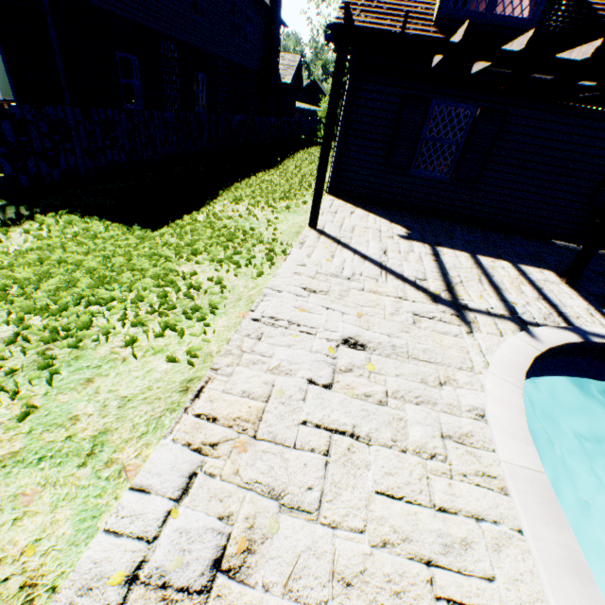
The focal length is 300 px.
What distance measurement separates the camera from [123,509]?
1658 millimetres

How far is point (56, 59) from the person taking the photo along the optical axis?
8.27 meters

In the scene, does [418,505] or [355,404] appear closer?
[418,505]

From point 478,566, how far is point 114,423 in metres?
2.42

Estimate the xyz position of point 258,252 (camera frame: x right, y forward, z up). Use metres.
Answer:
(-0.70, 4.80, 0.79)

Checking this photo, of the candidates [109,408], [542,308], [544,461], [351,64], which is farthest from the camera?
[351,64]

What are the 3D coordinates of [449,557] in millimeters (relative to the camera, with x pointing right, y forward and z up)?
(824, 1696, -1429)

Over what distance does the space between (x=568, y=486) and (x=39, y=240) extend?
8794 mm

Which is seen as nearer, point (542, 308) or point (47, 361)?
point (47, 361)

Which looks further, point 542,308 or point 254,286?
point 542,308

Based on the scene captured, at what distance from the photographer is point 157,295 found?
3.38 metres

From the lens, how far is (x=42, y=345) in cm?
260

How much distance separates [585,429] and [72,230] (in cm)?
853

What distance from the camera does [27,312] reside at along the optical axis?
288 cm

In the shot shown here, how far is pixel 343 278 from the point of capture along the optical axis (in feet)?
14.3

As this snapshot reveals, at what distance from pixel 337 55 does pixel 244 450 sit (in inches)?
213

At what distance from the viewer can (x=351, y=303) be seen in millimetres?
3812

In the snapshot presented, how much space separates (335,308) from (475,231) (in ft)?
19.5

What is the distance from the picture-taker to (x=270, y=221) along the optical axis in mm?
5891

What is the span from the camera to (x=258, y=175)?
8.80 metres

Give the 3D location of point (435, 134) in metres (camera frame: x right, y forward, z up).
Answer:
(3.37, 7.68, 4.26)

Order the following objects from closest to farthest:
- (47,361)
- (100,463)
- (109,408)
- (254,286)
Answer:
1. (100,463)
2. (109,408)
3. (47,361)
4. (254,286)

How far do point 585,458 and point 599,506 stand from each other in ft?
2.25
